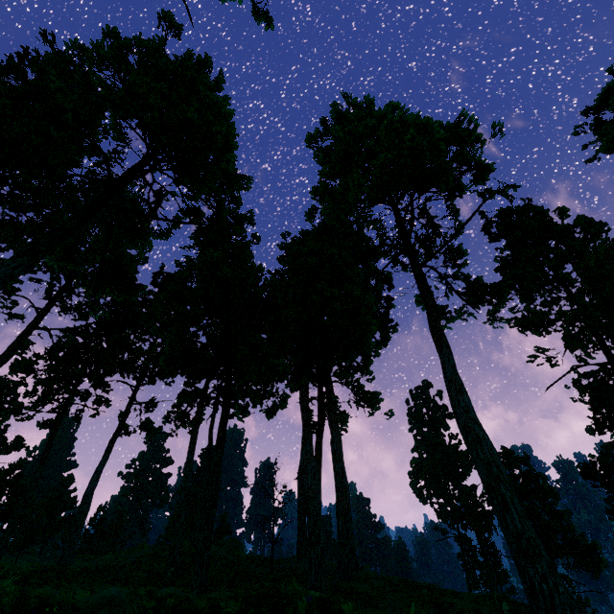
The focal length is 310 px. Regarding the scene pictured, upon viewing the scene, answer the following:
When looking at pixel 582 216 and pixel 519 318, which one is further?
pixel 582 216

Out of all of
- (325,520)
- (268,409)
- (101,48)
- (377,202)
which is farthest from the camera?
(325,520)

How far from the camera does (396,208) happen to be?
2508cm

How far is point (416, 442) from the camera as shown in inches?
2366

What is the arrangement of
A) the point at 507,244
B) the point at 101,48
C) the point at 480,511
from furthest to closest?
1. the point at 480,511
2. the point at 507,244
3. the point at 101,48

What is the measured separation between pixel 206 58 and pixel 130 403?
3005cm

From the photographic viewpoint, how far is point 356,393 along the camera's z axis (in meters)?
20.5

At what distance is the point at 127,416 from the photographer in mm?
30172

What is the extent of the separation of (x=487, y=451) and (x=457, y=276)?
14.5 m

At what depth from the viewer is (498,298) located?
2161cm

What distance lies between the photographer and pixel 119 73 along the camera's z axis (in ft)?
43.9

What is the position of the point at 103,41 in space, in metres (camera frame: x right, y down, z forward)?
(-7.68, -10.00, 11.57)

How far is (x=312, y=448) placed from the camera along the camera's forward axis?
13.5 metres

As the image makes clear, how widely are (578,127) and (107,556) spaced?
51.7 meters

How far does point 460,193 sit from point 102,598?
31824mm

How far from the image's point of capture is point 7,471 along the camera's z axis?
110 feet

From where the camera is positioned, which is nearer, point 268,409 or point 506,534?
point 506,534

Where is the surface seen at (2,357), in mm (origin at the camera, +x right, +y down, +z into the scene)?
(-39781, 6578, 40094)

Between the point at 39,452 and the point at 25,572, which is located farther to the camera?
the point at 39,452

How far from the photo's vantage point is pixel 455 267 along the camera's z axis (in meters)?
22.2

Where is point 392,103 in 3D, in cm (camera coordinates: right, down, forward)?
(770, -1829, 2755)

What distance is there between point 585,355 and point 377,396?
1544 centimetres

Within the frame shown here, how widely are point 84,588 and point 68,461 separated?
3282 inches
